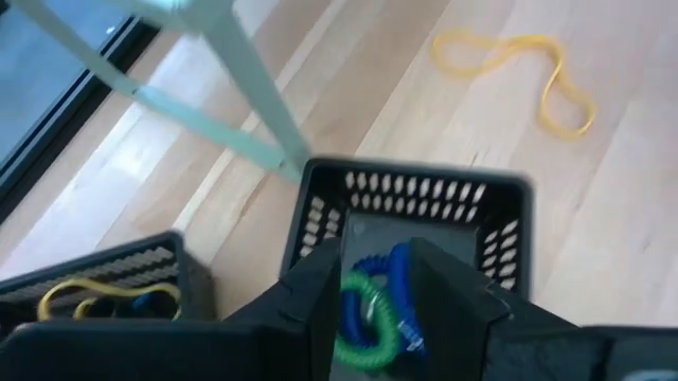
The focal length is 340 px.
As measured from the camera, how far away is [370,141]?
0.243 meters

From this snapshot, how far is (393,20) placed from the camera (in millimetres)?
275

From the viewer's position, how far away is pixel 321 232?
0.197 m

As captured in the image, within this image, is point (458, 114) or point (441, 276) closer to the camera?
point (441, 276)

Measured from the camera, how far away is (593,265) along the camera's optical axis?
189 millimetres

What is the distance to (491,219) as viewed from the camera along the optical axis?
188mm

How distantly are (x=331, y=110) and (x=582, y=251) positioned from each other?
18.5 cm

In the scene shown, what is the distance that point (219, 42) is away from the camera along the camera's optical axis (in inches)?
4.61

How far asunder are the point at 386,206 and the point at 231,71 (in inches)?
4.65

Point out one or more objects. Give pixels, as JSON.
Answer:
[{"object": "black mesh tray", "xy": [318, 212]}]

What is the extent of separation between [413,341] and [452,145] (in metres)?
0.127

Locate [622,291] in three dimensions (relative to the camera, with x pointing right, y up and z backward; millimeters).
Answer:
(150, -52, -182)

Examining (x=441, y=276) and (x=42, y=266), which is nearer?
(x=441, y=276)

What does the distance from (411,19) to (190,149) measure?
0.205m

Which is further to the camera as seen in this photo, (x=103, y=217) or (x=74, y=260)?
(x=103, y=217)

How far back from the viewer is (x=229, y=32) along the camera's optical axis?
117 mm

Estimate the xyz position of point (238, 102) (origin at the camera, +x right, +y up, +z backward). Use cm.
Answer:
(-8.4, 7.5, -27.9)

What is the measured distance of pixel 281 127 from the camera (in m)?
0.171
